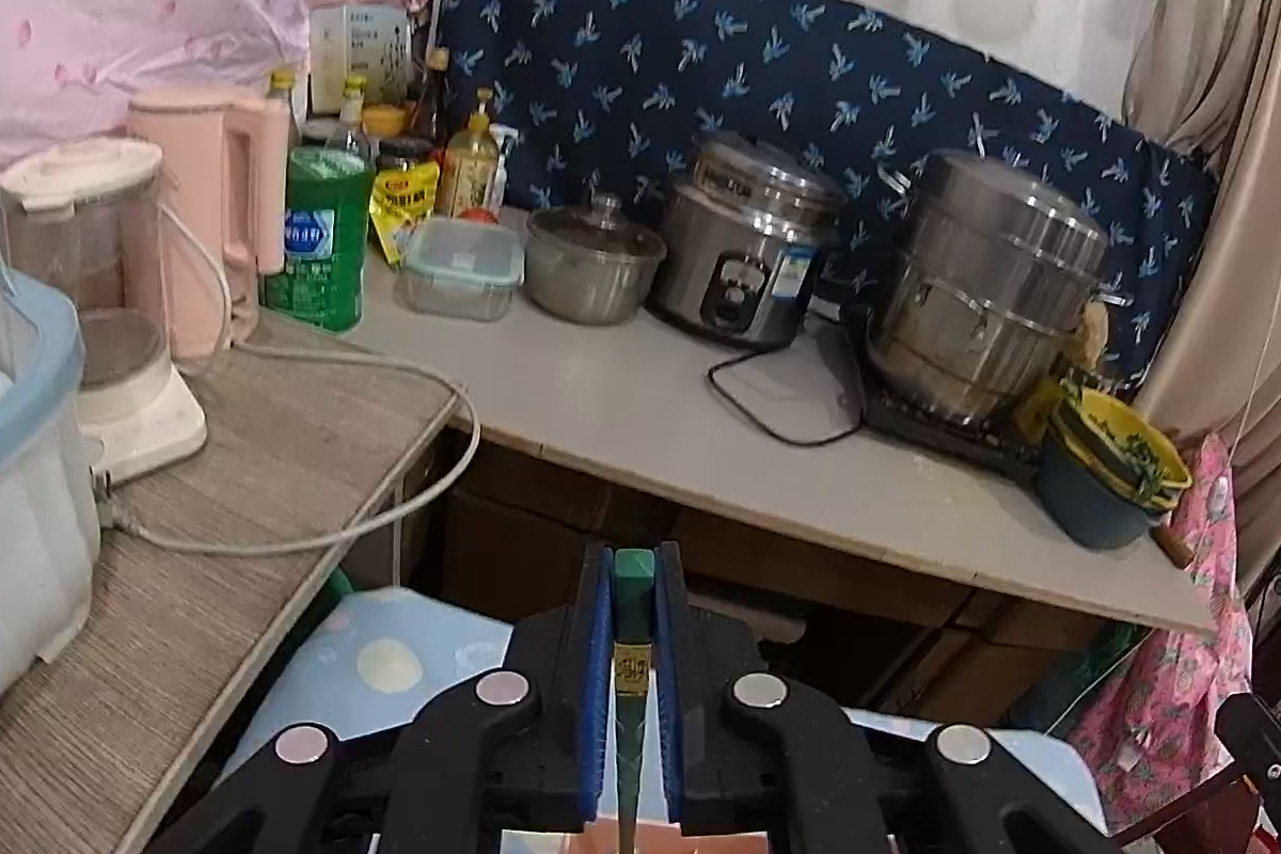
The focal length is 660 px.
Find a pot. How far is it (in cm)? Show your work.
Position in the image: (594, 264)
Opposite edges: (525, 263), (659, 263)
Span in the image = 659 - 525 = 134 px
Real span: about 17.2 cm
Distance = focal length * real span / span in the image = 660 * 17.2 / 134 = 84.7 cm
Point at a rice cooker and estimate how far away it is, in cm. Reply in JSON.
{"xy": [743, 253], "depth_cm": 81.9}
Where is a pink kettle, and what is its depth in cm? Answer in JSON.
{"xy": [215, 221], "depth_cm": 47.6}
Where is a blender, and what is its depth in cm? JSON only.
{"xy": [119, 338], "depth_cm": 42.2}
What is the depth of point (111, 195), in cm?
32.6
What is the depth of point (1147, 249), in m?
0.867
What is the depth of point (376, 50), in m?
0.886
